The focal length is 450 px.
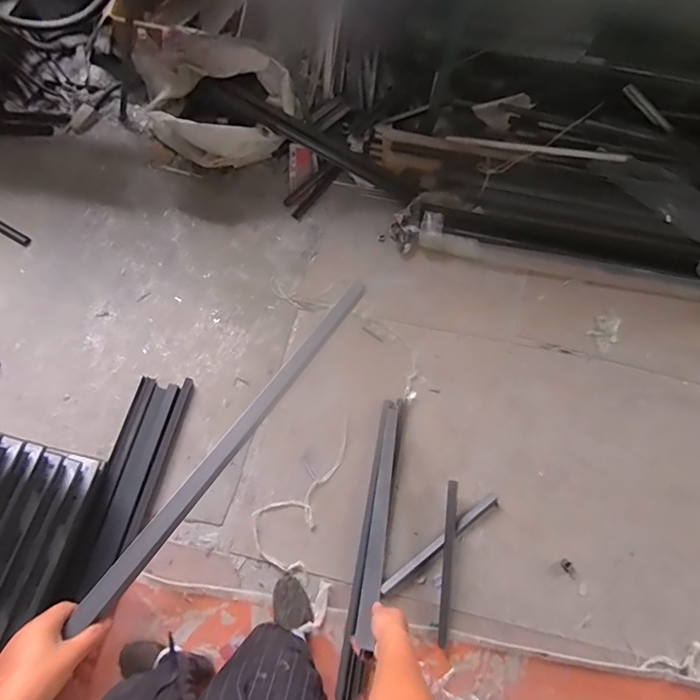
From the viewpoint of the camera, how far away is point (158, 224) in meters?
1.671

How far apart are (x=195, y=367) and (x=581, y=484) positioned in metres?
1.317

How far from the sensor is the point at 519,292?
1660 millimetres

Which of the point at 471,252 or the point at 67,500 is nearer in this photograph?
the point at 67,500

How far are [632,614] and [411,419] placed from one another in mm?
853

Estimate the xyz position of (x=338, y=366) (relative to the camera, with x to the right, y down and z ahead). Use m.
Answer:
(-0.038, 0.054, 1.465)

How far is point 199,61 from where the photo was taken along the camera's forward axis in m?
1.534

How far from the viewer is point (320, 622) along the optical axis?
1244mm

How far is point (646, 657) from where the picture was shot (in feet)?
4.158

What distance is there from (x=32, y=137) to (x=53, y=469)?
1.463 metres

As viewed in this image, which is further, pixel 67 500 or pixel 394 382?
pixel 394 382

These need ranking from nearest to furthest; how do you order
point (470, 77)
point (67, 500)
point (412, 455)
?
point (67, 500) < point (412, 455) < point (470, 77)

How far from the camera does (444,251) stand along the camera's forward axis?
1.671 m

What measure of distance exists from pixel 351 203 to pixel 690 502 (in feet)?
5.159

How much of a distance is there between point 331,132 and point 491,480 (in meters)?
1.397

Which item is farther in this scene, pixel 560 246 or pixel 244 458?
pixel 560 246

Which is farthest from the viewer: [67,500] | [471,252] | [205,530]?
[471,252]

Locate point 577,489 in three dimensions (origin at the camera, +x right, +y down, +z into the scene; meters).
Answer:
(0.729, 0.447, 1.433)

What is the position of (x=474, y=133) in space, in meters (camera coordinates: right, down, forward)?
(0.508, -0.887, 1.826)

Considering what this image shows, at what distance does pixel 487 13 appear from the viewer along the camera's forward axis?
1.821 metres

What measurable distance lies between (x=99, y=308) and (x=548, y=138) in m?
1.808

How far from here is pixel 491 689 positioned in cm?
120.2

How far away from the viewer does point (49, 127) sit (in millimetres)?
1811
